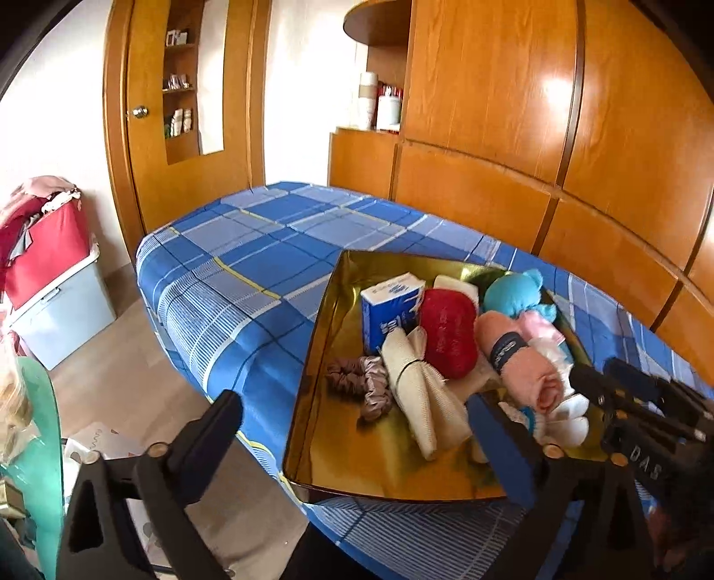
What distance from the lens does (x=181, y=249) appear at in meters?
0.418

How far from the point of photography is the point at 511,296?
0.273 m

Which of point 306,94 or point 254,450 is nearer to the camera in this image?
point 254,450

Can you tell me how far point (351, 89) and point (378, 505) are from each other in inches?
49.78

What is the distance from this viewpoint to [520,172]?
1.451 ft

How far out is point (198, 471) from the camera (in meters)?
0.064

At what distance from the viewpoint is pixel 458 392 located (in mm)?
206

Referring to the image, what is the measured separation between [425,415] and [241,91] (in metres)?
1.892

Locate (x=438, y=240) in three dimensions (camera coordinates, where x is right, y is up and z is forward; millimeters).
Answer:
(157, 135, 490)

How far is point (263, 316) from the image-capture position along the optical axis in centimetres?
29.3

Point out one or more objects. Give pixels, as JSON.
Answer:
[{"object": "wooden wall panels", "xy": [558, 89]}]

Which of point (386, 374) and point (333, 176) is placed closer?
point (386, 374)

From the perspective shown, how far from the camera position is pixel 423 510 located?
5.57 inches

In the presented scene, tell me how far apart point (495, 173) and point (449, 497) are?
58.6 cm

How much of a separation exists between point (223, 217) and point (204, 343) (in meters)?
0.369

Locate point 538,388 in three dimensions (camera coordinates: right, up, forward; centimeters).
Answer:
(13.1, -5.5, 15.8)

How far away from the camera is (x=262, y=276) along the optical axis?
1.181 ft

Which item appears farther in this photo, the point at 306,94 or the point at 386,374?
the point at 306,94
